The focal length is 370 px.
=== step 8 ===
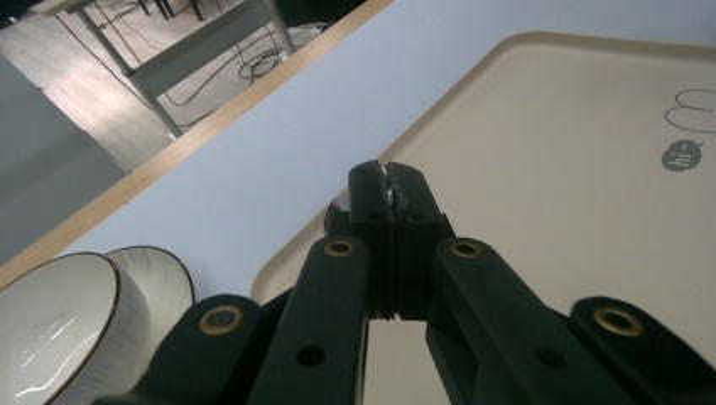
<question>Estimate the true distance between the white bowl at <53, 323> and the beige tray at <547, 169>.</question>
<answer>352 millimeters.</answer>
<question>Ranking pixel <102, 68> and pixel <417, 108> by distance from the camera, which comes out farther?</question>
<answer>Pixel <102, 68>.</answer>
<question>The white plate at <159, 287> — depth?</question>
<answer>279 millimeters.</answer>
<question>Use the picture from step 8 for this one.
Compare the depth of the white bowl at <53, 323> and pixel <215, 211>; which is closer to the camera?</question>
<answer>The white bowl at <53, 323>.</answer>
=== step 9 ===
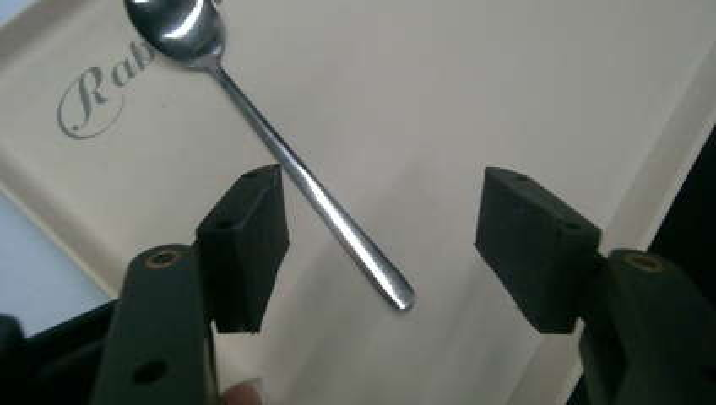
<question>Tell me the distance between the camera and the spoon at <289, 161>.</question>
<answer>149 millimeters.</answer>
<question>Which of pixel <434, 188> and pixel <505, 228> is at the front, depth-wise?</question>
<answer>Pixel <505, 228>.</answer>
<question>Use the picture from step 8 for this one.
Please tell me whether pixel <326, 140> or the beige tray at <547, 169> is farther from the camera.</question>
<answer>Pixel <326, 140>.</answer>
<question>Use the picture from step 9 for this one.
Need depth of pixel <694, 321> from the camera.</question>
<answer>56 millimeters.</answer>
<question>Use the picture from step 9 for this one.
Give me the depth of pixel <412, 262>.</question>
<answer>135 millimeters.</answer>
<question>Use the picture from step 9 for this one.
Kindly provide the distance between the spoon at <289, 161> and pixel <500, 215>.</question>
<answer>87 millimeters.</answer>
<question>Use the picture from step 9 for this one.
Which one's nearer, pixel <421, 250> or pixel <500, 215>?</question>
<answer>Pixel <500, 215>.</answer>
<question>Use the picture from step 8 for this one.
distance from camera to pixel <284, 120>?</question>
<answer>413 millimeters.</answer>
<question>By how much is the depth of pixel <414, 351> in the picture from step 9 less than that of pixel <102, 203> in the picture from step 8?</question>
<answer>317 millimeters.</answer>
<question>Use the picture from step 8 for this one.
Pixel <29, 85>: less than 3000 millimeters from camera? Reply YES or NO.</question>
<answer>YES.</answer>
